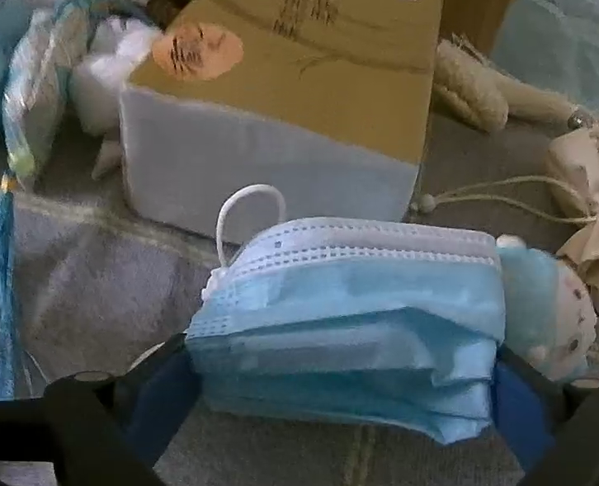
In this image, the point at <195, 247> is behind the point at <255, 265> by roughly 0.074 m.
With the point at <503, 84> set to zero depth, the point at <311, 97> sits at -0.095 m.
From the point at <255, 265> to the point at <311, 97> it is 0.066 m.
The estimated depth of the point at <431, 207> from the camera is 0.244 m.
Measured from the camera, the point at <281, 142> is 0.183 m away.
